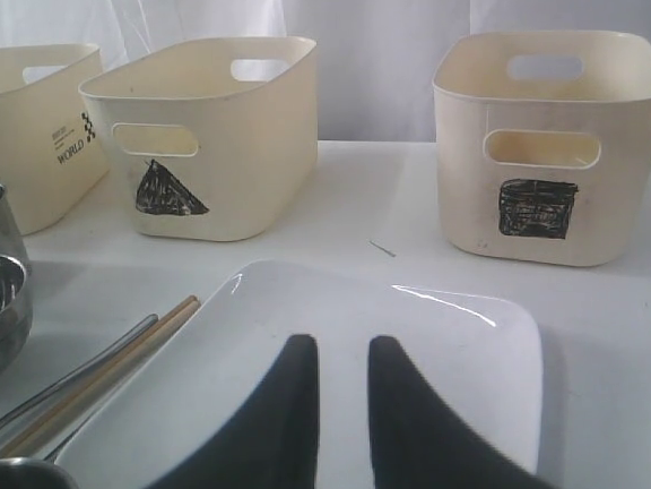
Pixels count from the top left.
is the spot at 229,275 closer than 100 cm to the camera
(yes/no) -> Yes.
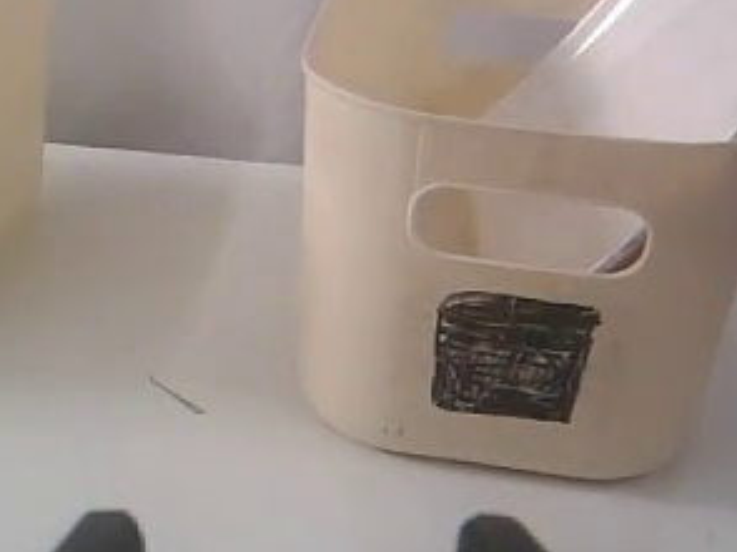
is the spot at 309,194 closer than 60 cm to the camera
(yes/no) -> Yes.
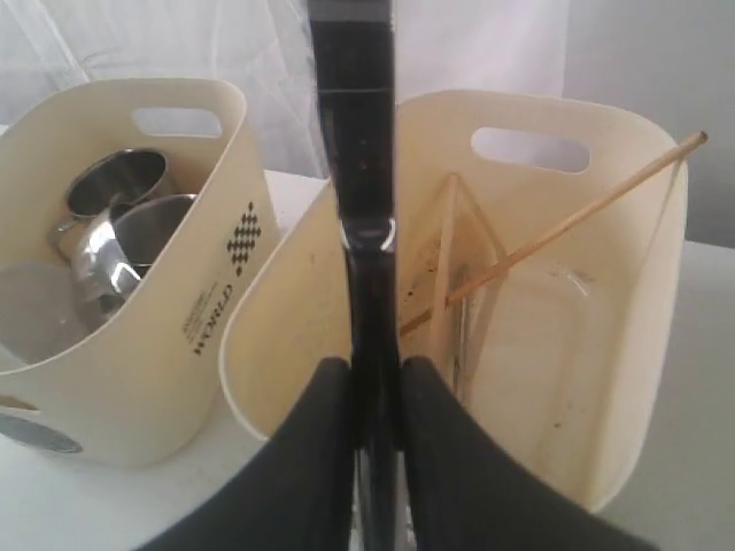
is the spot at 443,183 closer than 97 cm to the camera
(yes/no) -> Yes.
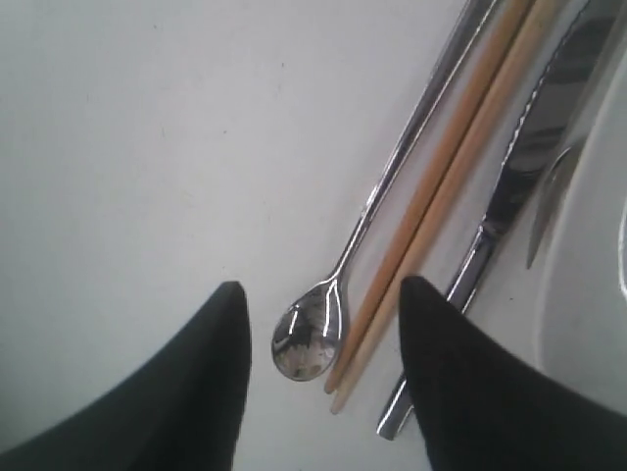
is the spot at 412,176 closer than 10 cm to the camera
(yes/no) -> No.
